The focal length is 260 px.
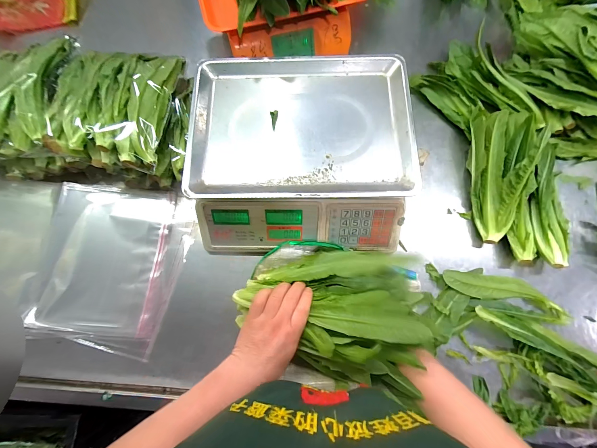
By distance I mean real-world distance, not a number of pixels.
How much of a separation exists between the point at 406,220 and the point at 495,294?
0.189 meters

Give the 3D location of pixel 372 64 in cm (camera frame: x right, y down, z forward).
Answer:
(12.2, -26.0, 42.0)

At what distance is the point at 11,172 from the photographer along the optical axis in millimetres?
460

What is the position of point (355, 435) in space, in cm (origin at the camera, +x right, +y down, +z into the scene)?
(4.7, 17.4, 21.2)

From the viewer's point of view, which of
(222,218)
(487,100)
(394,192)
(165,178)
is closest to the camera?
(394,192)

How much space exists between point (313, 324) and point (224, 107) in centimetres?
35.6

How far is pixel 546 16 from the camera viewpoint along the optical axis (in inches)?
19.53

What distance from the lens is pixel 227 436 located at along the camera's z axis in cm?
21.1

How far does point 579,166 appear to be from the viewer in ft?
1.693

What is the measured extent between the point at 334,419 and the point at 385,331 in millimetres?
128

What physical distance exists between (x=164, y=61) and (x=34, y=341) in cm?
51.1

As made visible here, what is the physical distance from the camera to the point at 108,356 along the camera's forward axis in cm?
41.1

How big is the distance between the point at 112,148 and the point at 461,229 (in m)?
0.615

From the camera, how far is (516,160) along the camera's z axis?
43.4 cm

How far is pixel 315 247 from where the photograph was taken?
43.5cm

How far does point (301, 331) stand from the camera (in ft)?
1.130

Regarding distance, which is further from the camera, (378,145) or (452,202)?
(452,202)

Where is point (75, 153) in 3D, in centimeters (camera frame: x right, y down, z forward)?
(-35.1, -11.1, 40.4)

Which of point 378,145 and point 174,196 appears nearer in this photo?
point 378,145

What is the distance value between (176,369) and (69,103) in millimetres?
453

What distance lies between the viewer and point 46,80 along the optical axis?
414 millimetres

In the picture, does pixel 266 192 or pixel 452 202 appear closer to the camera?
pixel 266 192

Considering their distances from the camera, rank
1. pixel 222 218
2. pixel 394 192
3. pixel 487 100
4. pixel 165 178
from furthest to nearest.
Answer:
pixel 487 100, pixel 165 178, pixel 222 218, pixel 394 192
